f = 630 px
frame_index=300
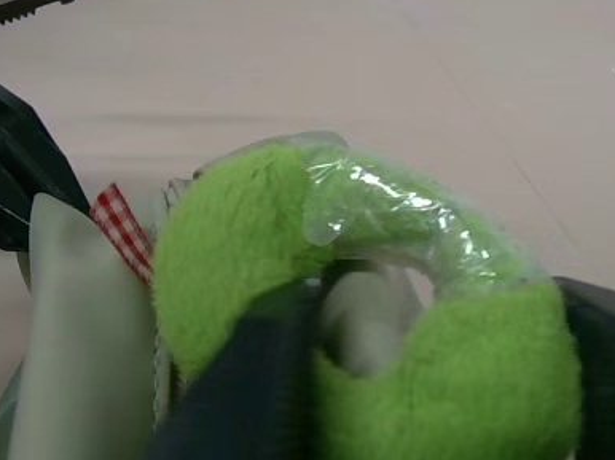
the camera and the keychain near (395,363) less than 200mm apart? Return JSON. {"value": true}
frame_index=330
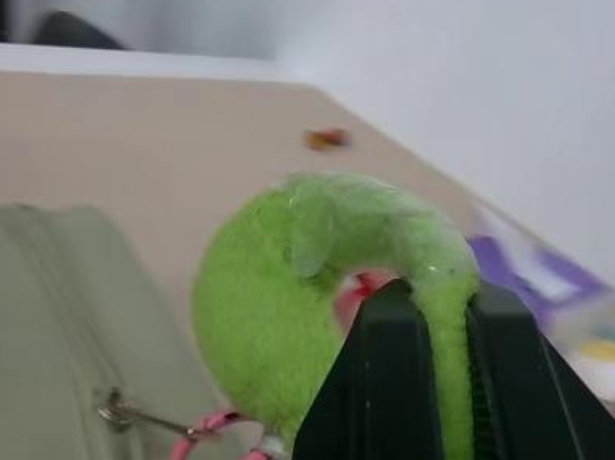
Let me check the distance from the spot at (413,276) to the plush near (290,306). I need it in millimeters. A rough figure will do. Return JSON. {"value_mm": 22}
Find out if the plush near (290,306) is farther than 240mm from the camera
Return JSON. {"value": false}
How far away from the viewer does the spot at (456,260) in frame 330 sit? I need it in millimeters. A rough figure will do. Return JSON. {"value_mm": 89}
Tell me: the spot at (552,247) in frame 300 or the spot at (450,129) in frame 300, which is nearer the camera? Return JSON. {"value": "spot at (552,247) in frame 300"}
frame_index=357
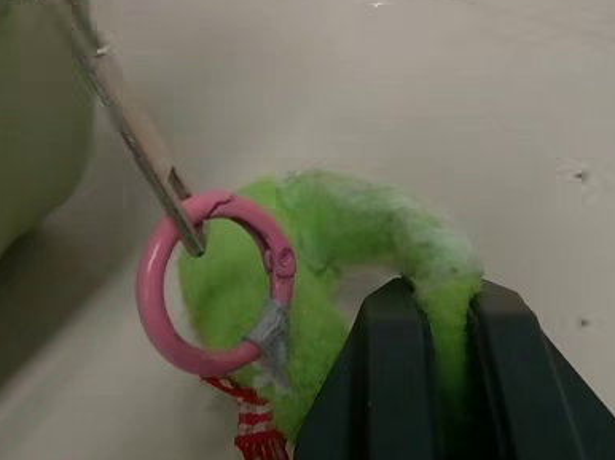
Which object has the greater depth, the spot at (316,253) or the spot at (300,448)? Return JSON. {"value": "spot at (316,253)"}
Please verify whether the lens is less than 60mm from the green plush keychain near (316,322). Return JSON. {"value": false}
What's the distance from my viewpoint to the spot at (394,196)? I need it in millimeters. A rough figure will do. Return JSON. {"value_mm": 102}
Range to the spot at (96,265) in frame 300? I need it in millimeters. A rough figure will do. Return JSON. {"value_mm": 127}
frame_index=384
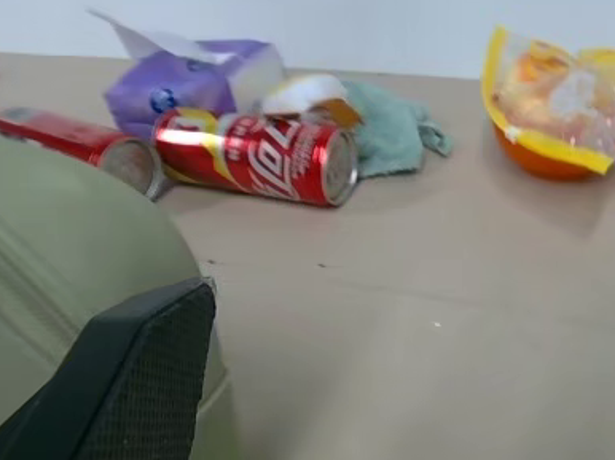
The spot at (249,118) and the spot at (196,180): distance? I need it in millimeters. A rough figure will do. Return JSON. {"value_mm": 62}
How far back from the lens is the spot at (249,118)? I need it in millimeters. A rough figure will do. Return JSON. {"value_mm": 439}
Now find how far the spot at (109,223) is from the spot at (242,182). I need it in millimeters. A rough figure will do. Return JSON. {"value_mm": 288}
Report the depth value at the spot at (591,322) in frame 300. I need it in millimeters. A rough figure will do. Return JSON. {"value_mm": 76}
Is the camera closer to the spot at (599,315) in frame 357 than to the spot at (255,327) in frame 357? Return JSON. {"value": false}
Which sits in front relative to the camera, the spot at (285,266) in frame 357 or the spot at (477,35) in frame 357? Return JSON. {"value": "spot at (285,266) in frame 357"}
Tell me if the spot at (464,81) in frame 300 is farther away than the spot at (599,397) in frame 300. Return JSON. {"value": true}
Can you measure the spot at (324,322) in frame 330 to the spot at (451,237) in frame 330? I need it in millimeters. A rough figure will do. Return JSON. {"value_mm": 25}
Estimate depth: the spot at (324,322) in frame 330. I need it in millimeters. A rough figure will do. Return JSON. {"value_mm": 102}
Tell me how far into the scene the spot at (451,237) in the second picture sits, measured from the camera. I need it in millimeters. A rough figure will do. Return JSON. {"value_mm": 94}
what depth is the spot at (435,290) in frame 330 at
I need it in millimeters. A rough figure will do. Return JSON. {"value_mm": 86}
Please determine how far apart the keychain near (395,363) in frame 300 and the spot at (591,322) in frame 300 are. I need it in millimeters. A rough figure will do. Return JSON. {"value_mm": 25}
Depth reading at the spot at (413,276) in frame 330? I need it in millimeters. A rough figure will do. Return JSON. {"value_mm": 94}
